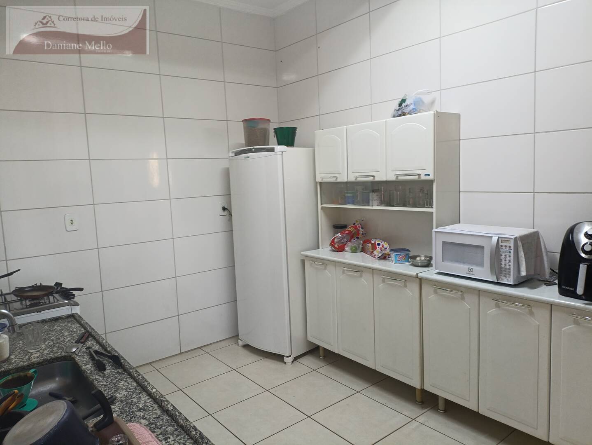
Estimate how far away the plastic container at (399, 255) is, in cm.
277.2
